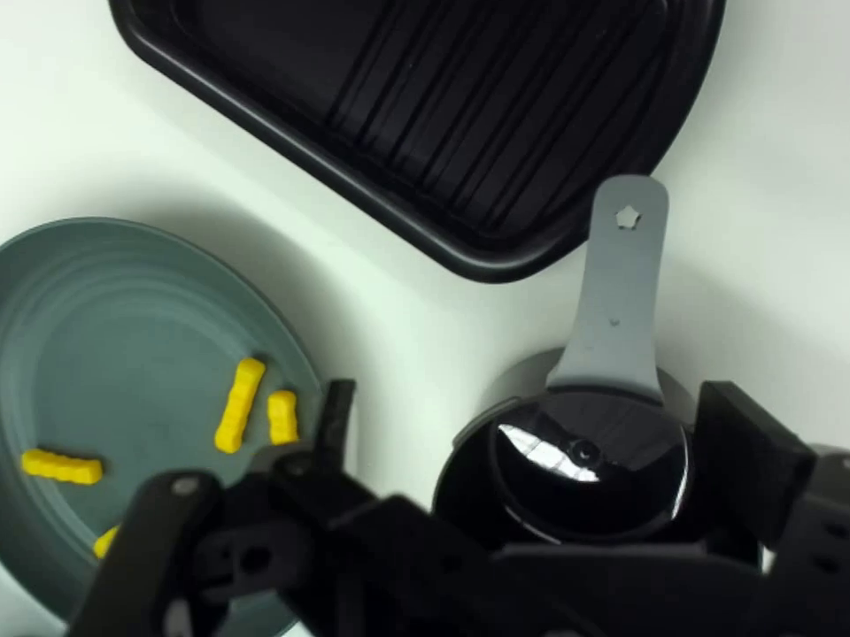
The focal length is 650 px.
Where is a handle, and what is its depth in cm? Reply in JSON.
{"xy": [610, 350], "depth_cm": 22.8}
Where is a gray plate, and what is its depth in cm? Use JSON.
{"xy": [106, 324], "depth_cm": 37.3}
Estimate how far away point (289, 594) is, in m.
0.115
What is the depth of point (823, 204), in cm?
26.3
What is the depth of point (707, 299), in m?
0.285
